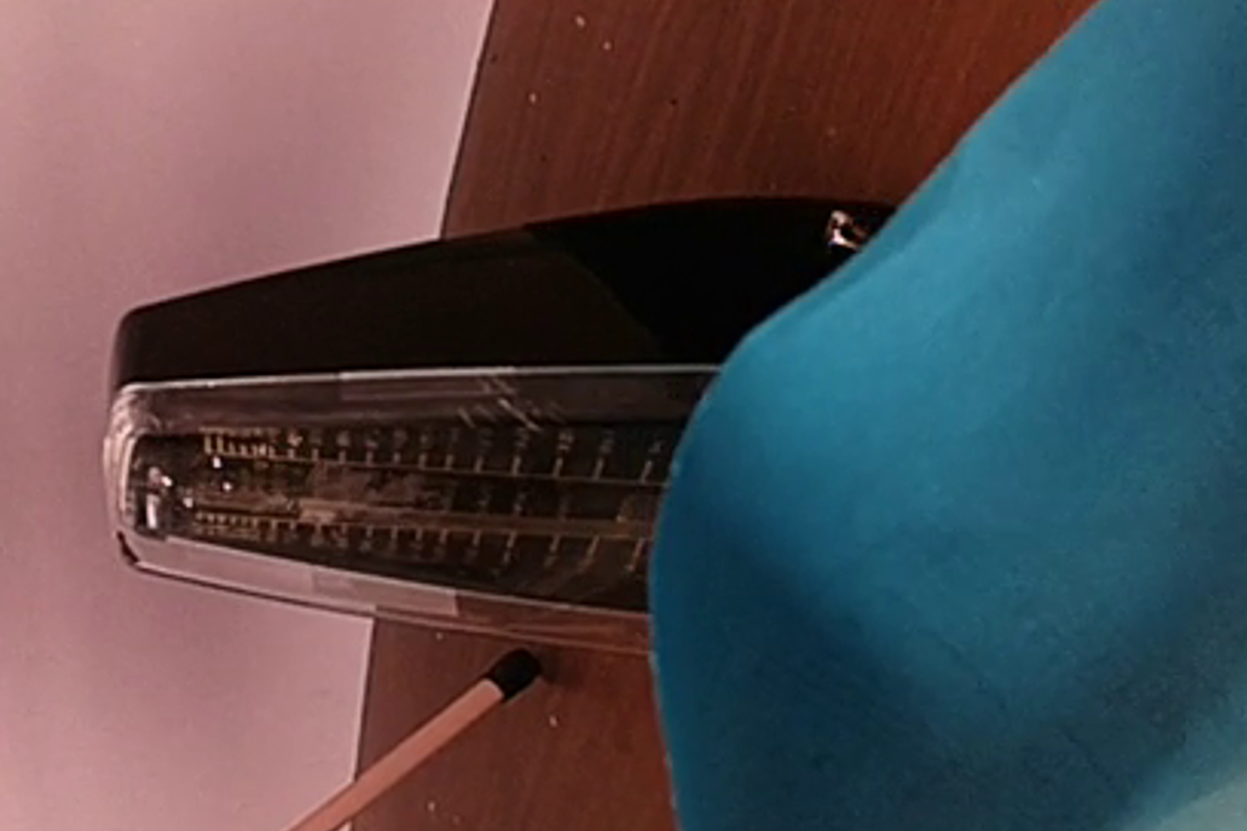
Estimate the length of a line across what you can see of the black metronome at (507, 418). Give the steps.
Physical span: about 8.3 cm
Opposite edges: (482, 237), (538, 630)
Span in pixels = sqrt((538 - 482)^2 + (630 - 237)^2) = 397 px
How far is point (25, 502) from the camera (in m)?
0.60
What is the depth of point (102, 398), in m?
0.59
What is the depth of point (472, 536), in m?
0.20
